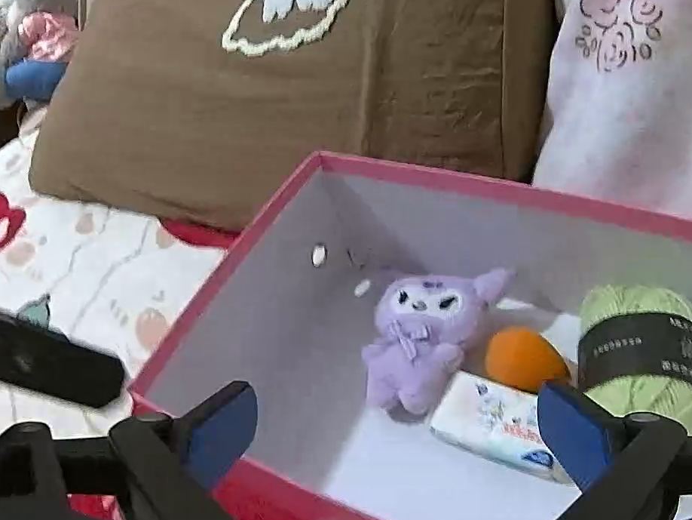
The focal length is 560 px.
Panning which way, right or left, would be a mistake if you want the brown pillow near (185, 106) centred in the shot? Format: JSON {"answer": "right"}
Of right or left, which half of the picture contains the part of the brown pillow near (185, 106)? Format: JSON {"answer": "left"}
